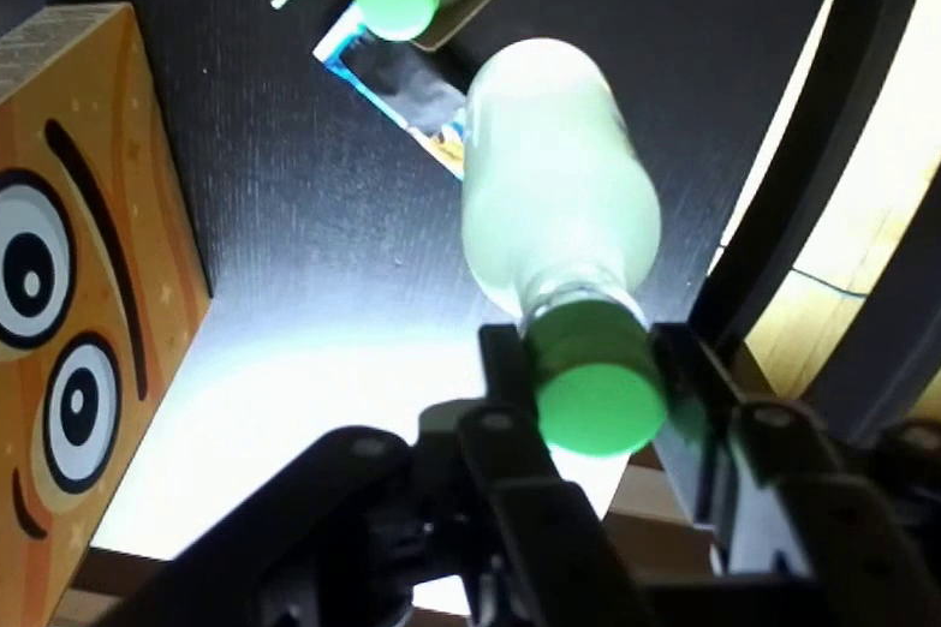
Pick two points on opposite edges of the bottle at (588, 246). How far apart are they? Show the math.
Physical size ≈ 4.3 cm
Edge pixels: (464, 251), (658, 244)
Apparent size = √((658 - 464)² + (251 - 244)²) = 194 px
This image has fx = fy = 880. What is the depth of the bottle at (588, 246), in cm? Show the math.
Depth = focal length · physical size / apparent size = 880 · 4.3 / 194 = 19.5 cm
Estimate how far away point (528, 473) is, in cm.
11.3
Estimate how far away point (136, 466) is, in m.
0.662
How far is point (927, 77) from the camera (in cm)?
117.7
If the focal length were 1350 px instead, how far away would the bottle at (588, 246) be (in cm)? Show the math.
Depth = focal length · physical size / apparent size = 1350 · 4.3 / 194 = 29.9 cm
